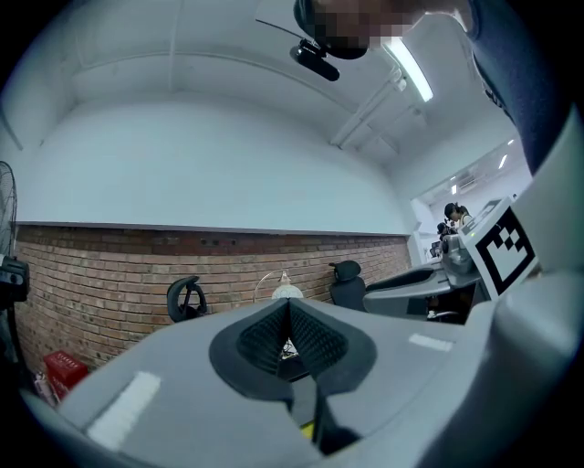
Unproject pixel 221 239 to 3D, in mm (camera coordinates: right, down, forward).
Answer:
(-444, 41, 826)

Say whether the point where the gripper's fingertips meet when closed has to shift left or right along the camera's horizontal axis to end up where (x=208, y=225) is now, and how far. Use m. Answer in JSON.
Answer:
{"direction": "left", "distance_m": 0.450}

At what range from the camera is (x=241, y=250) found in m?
0.866

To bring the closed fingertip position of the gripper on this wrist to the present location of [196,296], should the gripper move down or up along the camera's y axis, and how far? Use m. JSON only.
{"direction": "down", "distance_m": 0.276}

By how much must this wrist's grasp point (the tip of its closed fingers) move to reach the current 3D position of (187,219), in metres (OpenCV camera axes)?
(-0.556, -0.122, 0.520)

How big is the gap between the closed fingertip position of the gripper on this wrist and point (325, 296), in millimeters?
1096

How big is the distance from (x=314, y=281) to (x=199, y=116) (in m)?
1.660

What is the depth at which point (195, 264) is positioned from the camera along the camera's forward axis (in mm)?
712

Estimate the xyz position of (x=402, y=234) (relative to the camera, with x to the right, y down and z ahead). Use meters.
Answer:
(1.852, 0.030, 1.909)

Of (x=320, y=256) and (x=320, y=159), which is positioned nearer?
(x=320, y=256)

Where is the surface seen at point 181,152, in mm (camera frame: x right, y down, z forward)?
(-721, -530, 686)

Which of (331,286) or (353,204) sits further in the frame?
(353,204)

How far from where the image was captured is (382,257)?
1644mm

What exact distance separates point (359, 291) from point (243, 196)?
3.684ft

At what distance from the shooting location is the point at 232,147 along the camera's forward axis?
873mm

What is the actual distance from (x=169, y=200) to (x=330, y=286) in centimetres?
113.0

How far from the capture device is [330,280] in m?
1.129

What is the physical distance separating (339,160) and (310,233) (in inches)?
43.81

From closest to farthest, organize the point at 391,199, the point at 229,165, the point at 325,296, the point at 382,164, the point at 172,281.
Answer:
1. the point at 172,281
2. the point at 229,165
3. the point at 325,296
4. the point at 391,199
5. the point at 382,164

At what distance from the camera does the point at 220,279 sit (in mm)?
757

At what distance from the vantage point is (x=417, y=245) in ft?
6.667

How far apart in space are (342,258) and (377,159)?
2.400m

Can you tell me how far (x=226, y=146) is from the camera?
855 mm

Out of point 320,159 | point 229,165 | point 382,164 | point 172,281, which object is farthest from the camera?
point 382,164

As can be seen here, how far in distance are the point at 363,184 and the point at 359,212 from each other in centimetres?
53.3

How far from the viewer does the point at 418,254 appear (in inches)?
78.99
